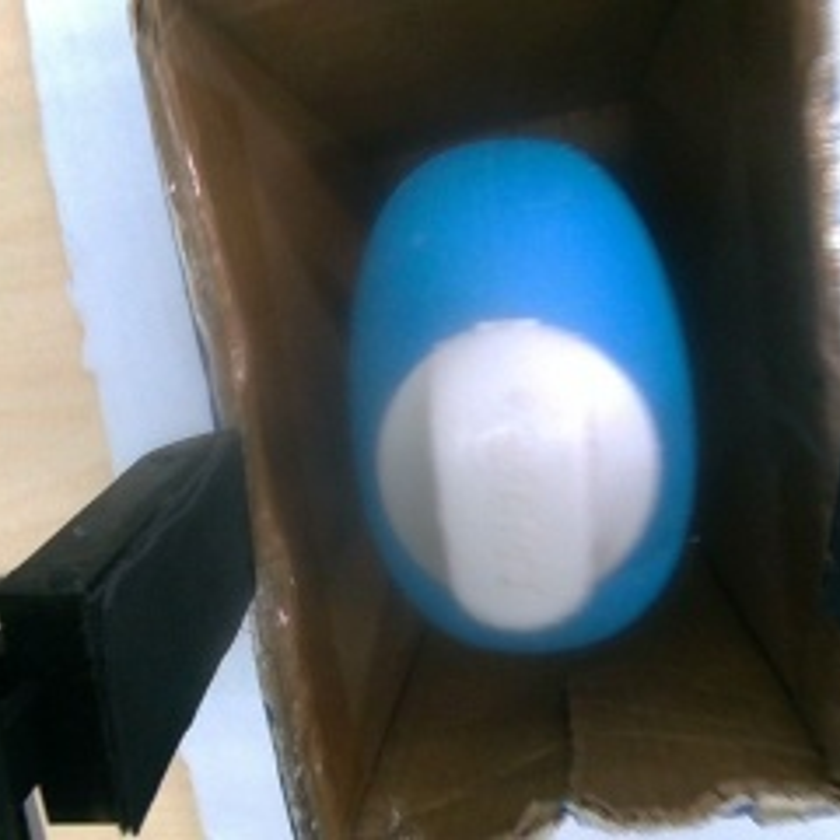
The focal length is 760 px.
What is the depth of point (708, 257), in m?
0.16
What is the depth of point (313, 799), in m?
0.13
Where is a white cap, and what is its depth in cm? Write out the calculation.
Location: (516, 477)
Edge pixels: (417, 366), (615, 564)
Span in pixels = √((615 - 417)² + (564 - 366)²) = 280 px
Physical span ≈ 3.2 cm
Distance from the camera = focal length · physical span / span in pixels = 760 · 3.2 / 280 = 8.7 cm
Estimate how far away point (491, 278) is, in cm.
10.1
